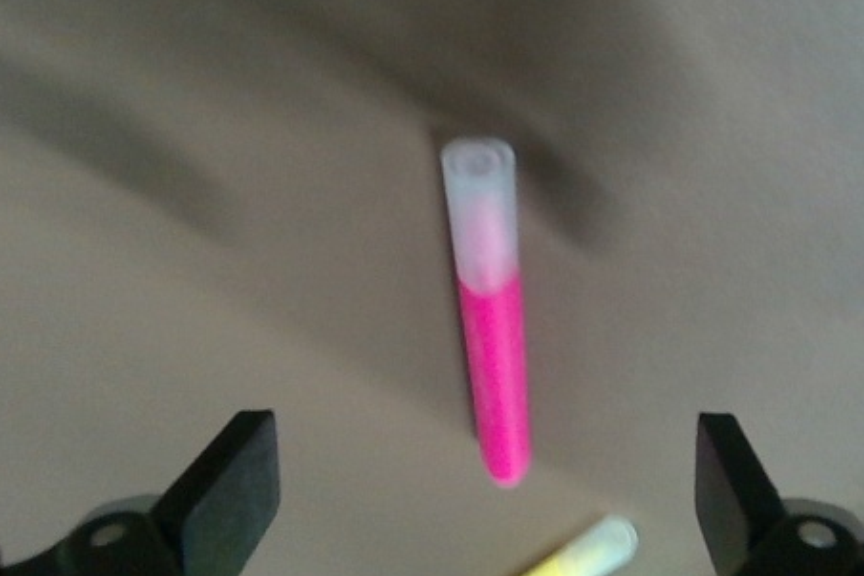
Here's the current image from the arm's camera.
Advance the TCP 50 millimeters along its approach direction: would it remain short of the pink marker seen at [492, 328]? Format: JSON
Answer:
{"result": false}
